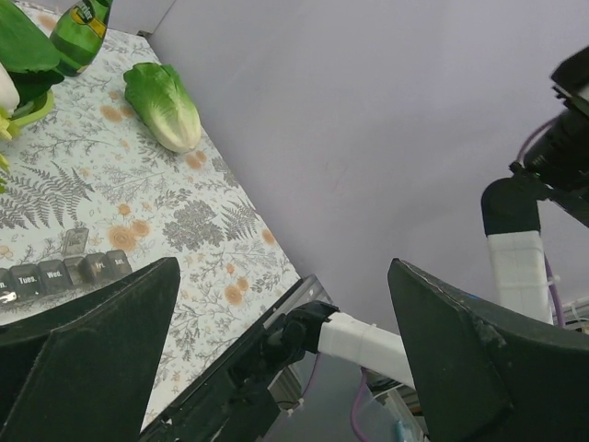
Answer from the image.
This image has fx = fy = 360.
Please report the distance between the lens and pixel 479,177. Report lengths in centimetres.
Maybe 69.5cm.
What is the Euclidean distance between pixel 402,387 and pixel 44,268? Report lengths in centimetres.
Roughly 84.2cm in a straight line.
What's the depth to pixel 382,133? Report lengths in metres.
That's 0.749m.
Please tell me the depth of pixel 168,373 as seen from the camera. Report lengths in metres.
About 0.493m.
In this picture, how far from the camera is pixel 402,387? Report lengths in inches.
Around 35.9in.
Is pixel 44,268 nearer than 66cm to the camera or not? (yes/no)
Yes.
